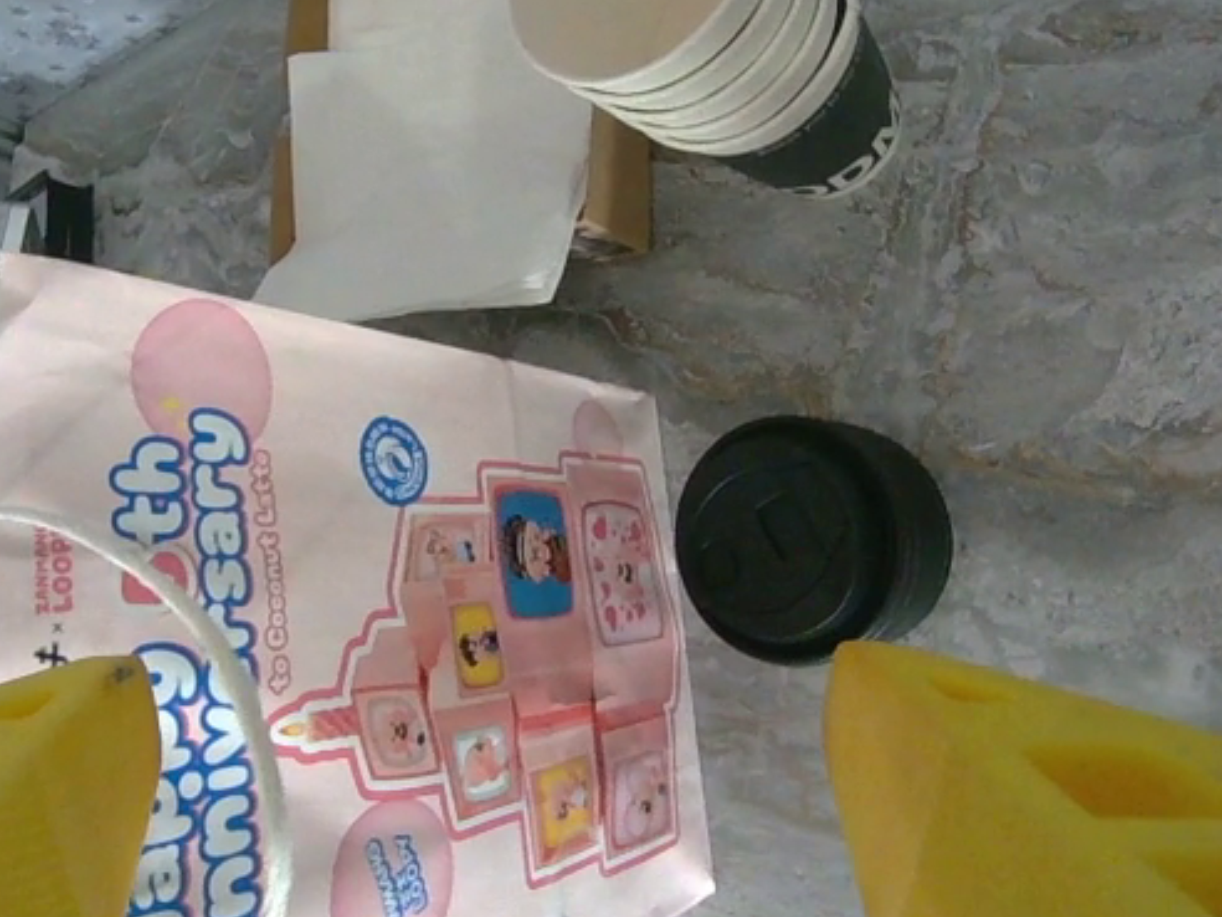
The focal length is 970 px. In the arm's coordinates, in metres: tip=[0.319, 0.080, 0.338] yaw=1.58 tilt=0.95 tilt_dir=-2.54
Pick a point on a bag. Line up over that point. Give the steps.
Bag: pixel (418, 533)
Where the gripper would land: (1054, 633)
Error right in the image ≈ -0.147 m
Error up in the image ≈ 0.035 m
Image right, in the arm's axes = (cos(yaw), sin(yaw)) = (cos(1.58), sin(1.58)) = (-0.009, 1.000)
Image up, in the arm's axes = (-sin(yaw), cos(yaw)) = (-1.000, -0.009)
Move = error right × image right + error up × image up = -0.147 × (-0.009, 1.000) + 0.035 × (-1.000, -0.009) = (-0.034, -0.147) m
Goal = tip + move = (0.319, 0.080) + (-0.034, -0.147) = (0.285, -0.067) m
Distance to move = √((-0.034)² + (-0.147)²) = 0.151 m
Lined up already (within 0.02 m)? 0.151 ≥ 0.02, so no
